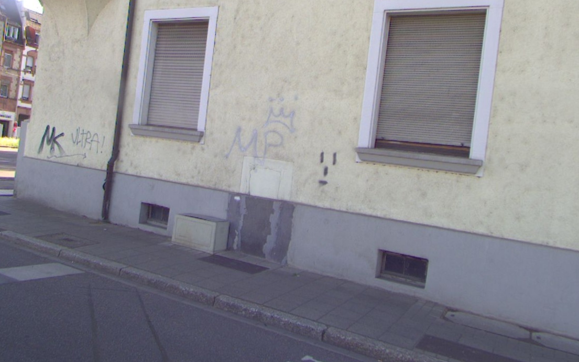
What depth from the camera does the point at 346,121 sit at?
7080 millimetres

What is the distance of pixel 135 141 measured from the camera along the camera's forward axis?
864 centimetres

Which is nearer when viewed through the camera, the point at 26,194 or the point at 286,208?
the point at 286,208

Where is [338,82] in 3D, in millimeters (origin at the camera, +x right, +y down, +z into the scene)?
(654, -1293, 7106)

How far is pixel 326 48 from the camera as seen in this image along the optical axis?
7165mm

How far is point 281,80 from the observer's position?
24.5 feet

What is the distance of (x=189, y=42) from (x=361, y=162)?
355 cm

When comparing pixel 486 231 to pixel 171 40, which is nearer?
pixel 486 231

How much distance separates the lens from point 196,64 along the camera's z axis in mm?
8288

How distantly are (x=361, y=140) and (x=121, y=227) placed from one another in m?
4.22

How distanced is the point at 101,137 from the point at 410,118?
211 inches

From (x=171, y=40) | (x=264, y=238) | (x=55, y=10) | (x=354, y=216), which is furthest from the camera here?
(x=55, y=10)

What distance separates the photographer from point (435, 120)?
677 centimetres

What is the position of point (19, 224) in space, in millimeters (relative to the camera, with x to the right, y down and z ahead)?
(-4236, 659, 7739)

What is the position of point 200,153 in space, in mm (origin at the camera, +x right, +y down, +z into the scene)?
(-1408, -415, 8032)

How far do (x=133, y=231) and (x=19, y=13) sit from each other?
6845 cm

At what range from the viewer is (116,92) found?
349 inches

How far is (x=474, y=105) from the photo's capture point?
21.5ft

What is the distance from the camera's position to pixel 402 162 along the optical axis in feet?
21.8

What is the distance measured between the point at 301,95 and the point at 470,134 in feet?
7.38

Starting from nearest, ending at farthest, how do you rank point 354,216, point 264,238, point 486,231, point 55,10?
point 486,231
point 354,216
point 264,238
point 55,10

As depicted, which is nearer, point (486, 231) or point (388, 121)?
point (486, 231)

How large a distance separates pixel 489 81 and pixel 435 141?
914mm
